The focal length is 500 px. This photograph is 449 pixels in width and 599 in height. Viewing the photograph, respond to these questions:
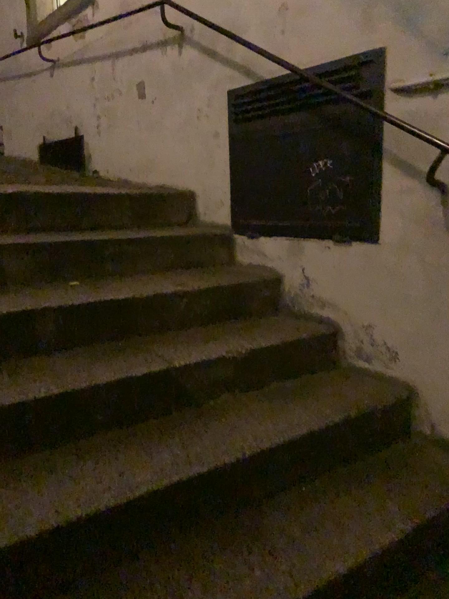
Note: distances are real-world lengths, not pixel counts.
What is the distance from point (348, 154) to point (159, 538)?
1335 mm

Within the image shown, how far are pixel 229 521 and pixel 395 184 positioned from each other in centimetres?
114

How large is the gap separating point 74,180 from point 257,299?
128 cm

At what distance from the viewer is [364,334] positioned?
1.80 meters

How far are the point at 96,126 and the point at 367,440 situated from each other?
253 centimetres

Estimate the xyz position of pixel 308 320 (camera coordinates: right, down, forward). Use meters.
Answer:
(0.34, 0.11, 1.98)

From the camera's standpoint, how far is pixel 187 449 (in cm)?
131

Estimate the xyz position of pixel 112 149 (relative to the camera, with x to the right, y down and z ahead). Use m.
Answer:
(-0.68, -0.88, 3.04)

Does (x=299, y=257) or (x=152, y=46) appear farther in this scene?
(x=152, y=46)

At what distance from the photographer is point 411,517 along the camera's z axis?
1.32 m

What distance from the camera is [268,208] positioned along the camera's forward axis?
2059 mm

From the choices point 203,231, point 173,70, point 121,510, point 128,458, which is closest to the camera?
point 121,510

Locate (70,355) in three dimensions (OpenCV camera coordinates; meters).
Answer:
(-0.48, 0.20, 1.56)

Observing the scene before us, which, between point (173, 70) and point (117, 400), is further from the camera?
point (173, 70)

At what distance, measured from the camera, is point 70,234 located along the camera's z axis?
6.47 ft

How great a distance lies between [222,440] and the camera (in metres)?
1.36

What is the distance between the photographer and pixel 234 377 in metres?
1.67

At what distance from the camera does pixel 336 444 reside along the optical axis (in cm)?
155

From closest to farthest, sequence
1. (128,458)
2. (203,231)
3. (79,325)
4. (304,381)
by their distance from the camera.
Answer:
(128,458)
(79,325)
(304,381)
(203,231)

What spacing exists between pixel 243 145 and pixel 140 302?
850 mm

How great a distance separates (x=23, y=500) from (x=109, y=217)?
4.53ft

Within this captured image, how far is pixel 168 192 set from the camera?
7.80ft

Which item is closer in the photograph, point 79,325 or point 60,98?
point 79,325
